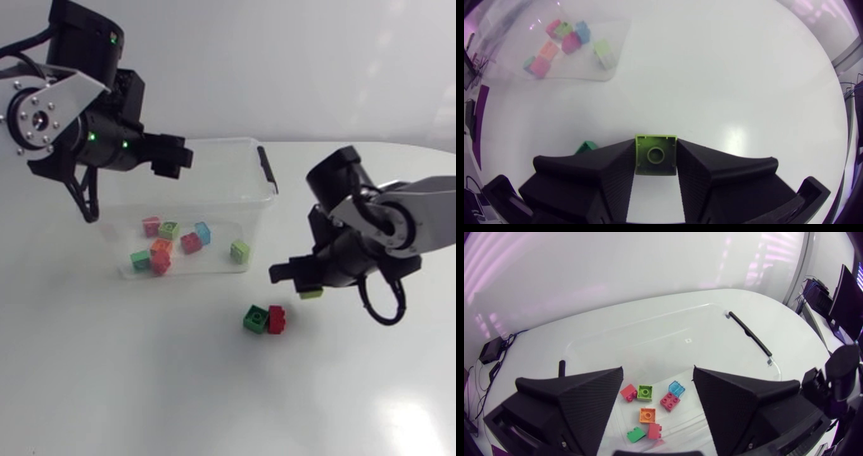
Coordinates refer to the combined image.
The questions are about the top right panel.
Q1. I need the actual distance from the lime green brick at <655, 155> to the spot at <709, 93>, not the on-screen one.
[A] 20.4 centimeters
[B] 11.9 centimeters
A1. [B]

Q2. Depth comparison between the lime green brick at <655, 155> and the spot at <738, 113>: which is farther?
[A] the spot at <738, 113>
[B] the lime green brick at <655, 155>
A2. [A]

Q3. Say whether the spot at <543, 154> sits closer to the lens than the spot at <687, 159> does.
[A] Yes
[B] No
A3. [B]

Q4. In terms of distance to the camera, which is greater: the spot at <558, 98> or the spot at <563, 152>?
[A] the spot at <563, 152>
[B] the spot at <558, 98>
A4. [B]

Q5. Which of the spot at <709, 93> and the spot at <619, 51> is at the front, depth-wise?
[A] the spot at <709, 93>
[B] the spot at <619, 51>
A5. [A]

